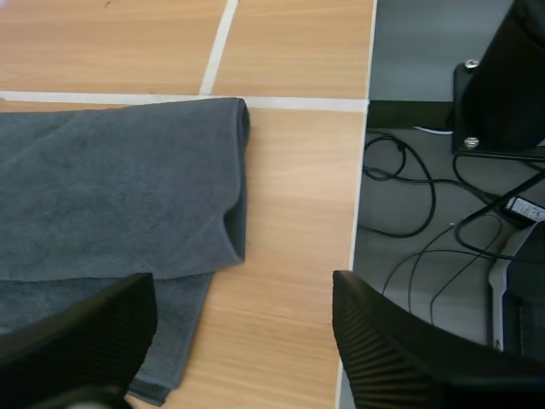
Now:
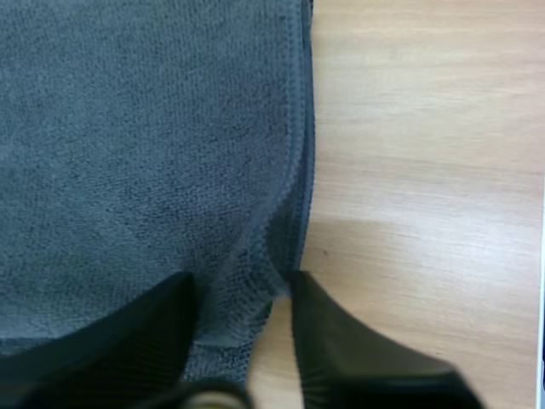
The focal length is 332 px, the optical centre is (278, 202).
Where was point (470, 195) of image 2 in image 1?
[323, 213]
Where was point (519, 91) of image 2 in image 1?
[347, 164]
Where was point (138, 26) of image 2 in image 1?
[164, 131]
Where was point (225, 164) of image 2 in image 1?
[203, 198]
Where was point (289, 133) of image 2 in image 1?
[233, 183]
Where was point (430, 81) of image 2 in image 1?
[307, 159]
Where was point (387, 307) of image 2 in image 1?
[280, 269]
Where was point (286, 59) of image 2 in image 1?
[234, 149]
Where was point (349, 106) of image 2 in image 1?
[268, 171]
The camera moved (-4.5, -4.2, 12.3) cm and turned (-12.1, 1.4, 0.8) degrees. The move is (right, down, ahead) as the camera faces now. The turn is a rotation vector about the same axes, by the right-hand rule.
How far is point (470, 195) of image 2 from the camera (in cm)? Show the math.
In image 1: (323, 213)
Lens distortion: small
With the camera's turn undone = (323, 213) rotated by (12.1, -1.4, -0.8) degrees = (315, 142)
Shift in x = 315 - 470 = -155 px
Pixels from centre = 315 - 278 = 37 px
Depth = (focal length * move right - pixels from centre * move ahead) / shift = (332 * (-4.5) - 37 * 12.3) / (-155) = (-1494 - 455.1) / (-155) = -1949.1 / (-155) = 12.6 cm
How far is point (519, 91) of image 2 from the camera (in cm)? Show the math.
In image 1: (347, 164)
Lens distortion: small
With the camera's turn undone = (347, 164) rotated by (12.1, -1.4, -0.8) degrees = (341, 89)
Shift in x = 341 - 519 = -178 px
Pixels from centre = 341 - 278 = 63 px
Depth = (focal length * move right - pixels from centre * move ahead) / shift = (332 * (-4.5) - 63 * 12.3) / (-178) = (-1494 - 774.9) / (-178) = -2268.9 / (-178) = 12.7 cm
